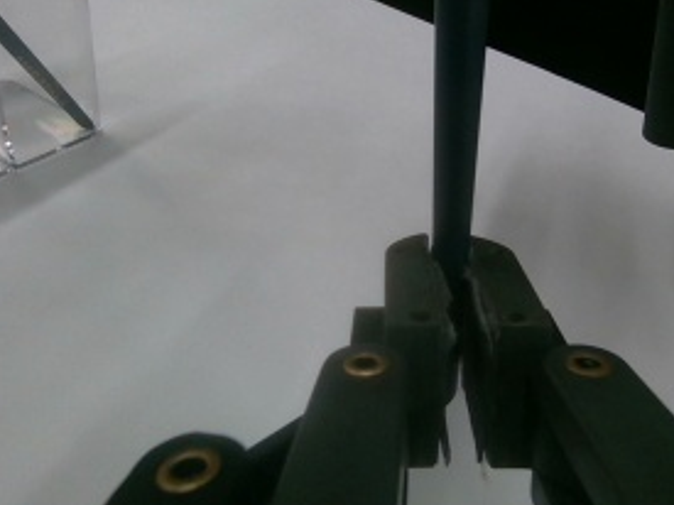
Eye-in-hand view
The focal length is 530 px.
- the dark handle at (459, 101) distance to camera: 8 cm
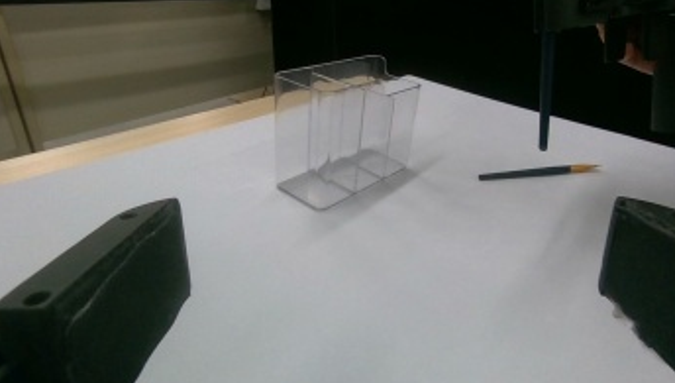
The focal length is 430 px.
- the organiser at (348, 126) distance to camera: 33 cm
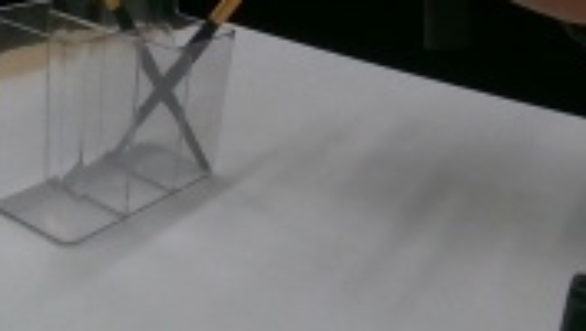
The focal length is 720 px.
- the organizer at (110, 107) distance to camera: 32 cm
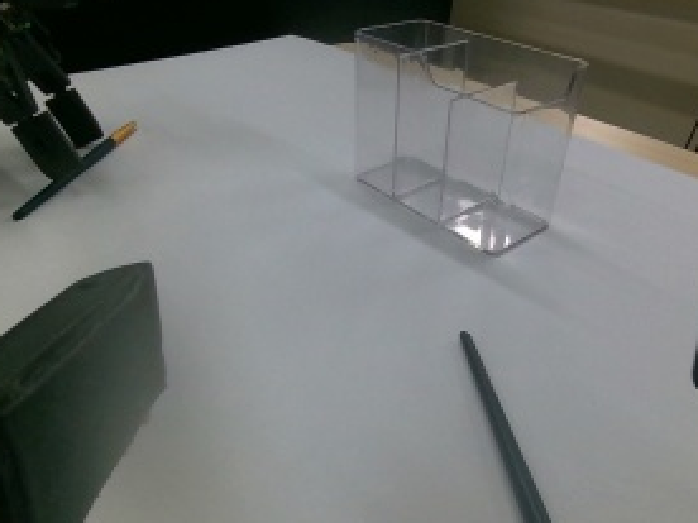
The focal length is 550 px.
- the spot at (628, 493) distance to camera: 19 cm
